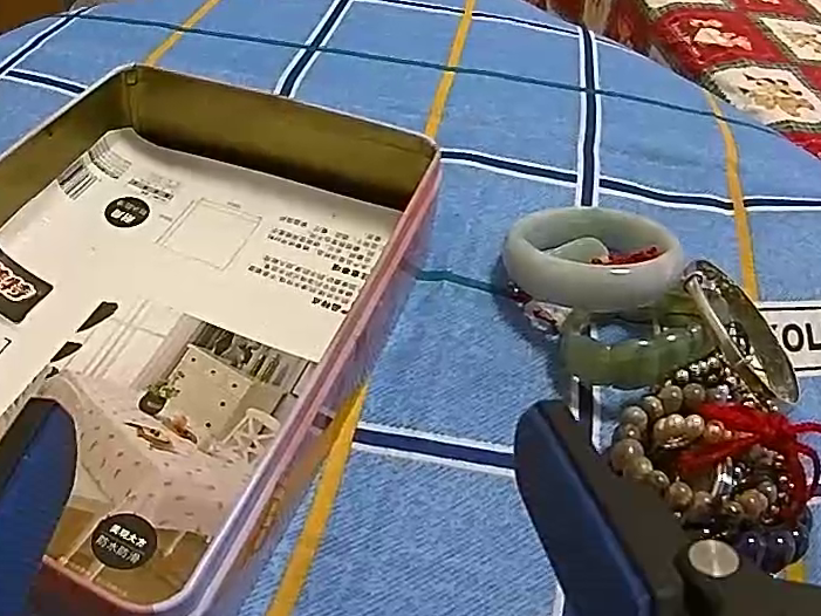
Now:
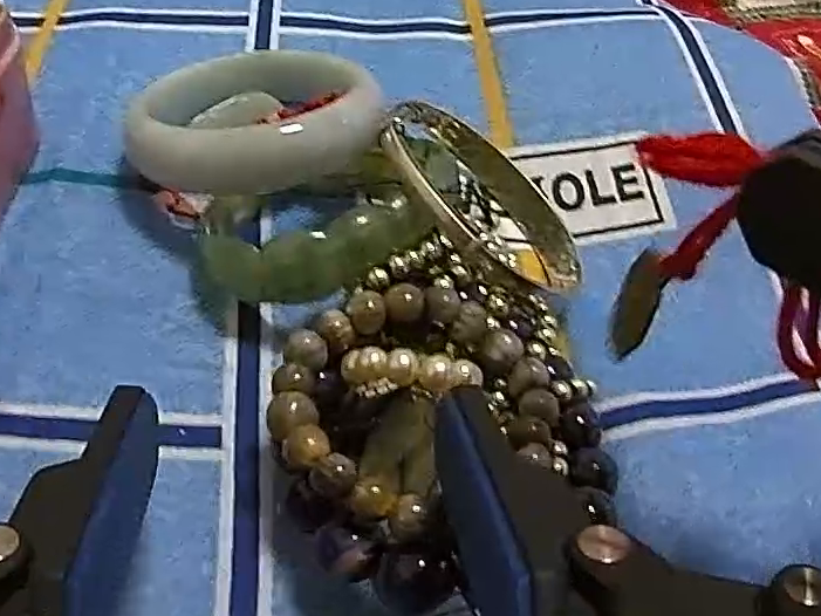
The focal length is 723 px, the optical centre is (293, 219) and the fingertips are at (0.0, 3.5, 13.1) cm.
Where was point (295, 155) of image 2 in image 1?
[626, 290]
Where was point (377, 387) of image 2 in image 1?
[673, 443]
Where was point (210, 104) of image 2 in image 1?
[560, 243]
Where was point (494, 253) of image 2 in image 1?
[753, 370]
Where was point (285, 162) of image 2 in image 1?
[618, 294]
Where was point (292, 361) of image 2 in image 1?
[627, 423]
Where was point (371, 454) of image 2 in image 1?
[678, 482]
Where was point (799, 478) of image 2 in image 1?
out of view
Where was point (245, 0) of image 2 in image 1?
[573, 161]
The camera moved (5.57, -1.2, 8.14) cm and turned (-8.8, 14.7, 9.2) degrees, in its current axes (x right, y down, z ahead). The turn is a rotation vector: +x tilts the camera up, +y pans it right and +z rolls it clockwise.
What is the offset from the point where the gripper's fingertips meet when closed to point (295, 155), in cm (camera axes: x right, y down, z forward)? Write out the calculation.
Same point in image 1: (626, 290)
Lens distortion: too large to triangulate
Estimated depth ≈ 17.4 cm
Right of the camera = (x − centre x) × depth ÷ focal length = (295 − 293) × 17.4 ÷ 723 = 0.0 cm
Down from the camera = (y − centre y) × depth ÷ focal length = (155 − 219) × 17.4 ÷ 723 = -1.5 cm
Offset = (right, down, depth) − fingertips = (0.0, -1.5, 17.4) − (0.0, 3.5, 13.1) = (0.0, -5.0, 4.3) cm
Between the fingers? no
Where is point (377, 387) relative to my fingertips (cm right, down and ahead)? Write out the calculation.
Same point in image 1: (673, 443)
Lens distortion: too large to triangulate
Estimated depth ≈ 13.4 cm
Right of the camera = (x − centre x) × depth ÷ focal length = (377 − 293) × 13.4 ÷ 723 = 1.6 cm
Down from the camera = (y − centre y) × depth ÷ focal length = (387 − 219) × 13.4 ÷ 723 = 3.1 cm
Offset = (right, down, depth) − fingertips = (1.6, 3.1, 13.4) − (0.0, 3.5, 13.1) = (1.6, -0.4, 0.3) cm
Between the fingers? yes
